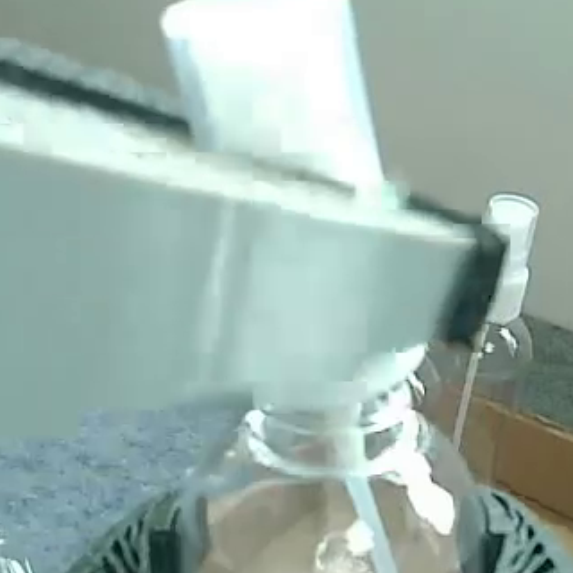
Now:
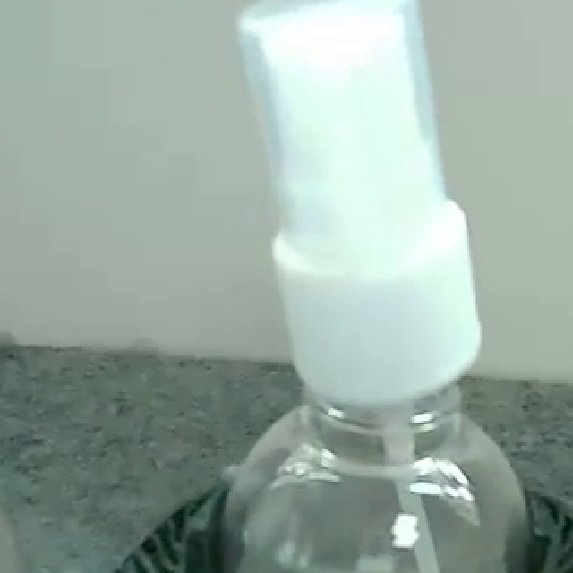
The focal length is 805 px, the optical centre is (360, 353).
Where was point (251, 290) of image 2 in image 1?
[565, 276]
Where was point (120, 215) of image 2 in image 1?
hidden
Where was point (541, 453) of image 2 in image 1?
out of view
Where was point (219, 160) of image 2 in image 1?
out of view
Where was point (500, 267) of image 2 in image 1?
out of view
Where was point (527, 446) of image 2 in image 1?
out of view
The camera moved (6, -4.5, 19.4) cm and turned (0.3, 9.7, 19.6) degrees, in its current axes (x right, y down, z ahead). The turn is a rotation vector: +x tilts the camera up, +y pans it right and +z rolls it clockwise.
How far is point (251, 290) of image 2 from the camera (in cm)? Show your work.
In image 1: (565, 276)
Lens distortion: small
Without the rotation = (565, 276) rotated by (-0.3, -9.7, -19.6) degrees = (391, 242)
Parallax in x = 391 − 251 = 140 px
Pixels from centre = 391 − 360 = 31 px
Depth = (focal length × move right − pixels from centre × move ahead) ÷ parallax = (805 × 6 − 31 × 19.4) ÷ 140 = (4830 − 601.4) ÷ 140 = 4228.6 ÷ 140 = 30.2 cm
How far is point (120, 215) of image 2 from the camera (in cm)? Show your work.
In image 1: hidden, so can't triangulate
Estimated depth ≈ 29.9 cm
